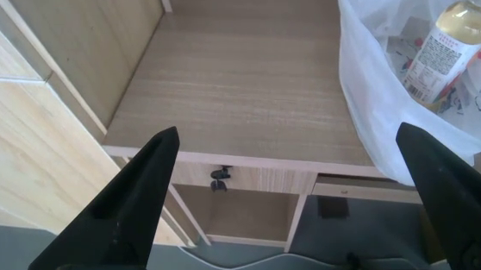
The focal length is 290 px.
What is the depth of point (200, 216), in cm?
83.5
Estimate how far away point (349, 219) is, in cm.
109.1
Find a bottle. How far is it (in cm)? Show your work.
Position in the image: (468, 21)
Edge pixels: (436, 23), (477, 52)
Apparent span = sqrt((477 - 436)^2 + (52 - 23)^2) = 50 px
Physical span ≈ 6.1 cm
Depth = focal length * physical span / apparent span = 290 * 6.1 / 50 = 35.4 cm
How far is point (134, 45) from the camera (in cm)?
49.5
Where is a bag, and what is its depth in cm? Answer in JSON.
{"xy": [390, 15], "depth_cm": 51.5}
